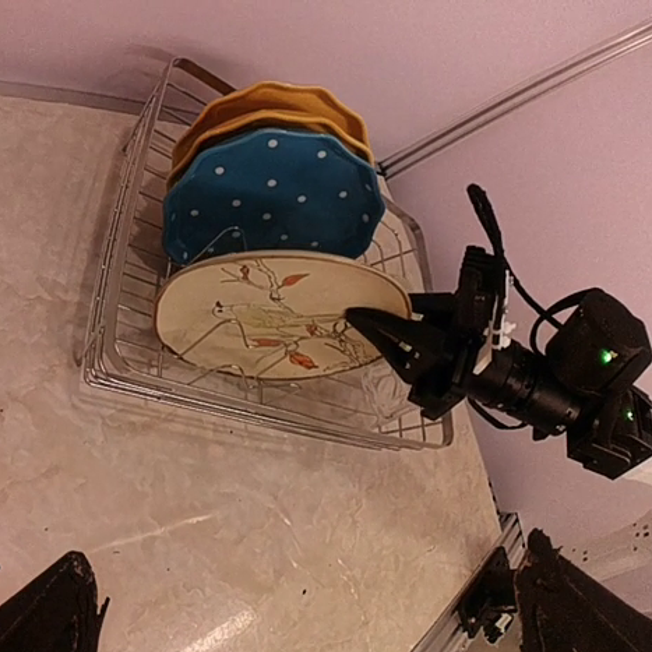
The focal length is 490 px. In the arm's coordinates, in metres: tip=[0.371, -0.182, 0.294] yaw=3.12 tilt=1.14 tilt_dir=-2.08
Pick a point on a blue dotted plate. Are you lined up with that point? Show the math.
Blue dotted plate: pixel (267, 189)
Spot straight below the gripper: (7, 553)
Offset right in the picture ≈ 0.121 m
Offset up in the picture ≈ 0.298 m
Picture right, in the arm's axes = (cos(yaw), sin(yaw)) = (cos(3.12), sin(3.12)) = (-1.000, 0.022)
Picture up, in the arm's axes = (-sin(yaw), cos(yaw)) = (-0.022, -1.000)
Move = offset right × picture right + offset up × picture up = 0.121 × (-1.000, 0.022) + 0.298 × (-0.022, -1.000) = (-0.128, -0.295) m
Goal = tip + move = (0.371, -0.182) + (-0.128, -0.295) = (0.243, -0.477) m
Length of the move = √((-0.128)² + (-0.295)²) = 0.322 m
Lined up (within 0.02 m)? 0.322 ≥ 0.02, so no
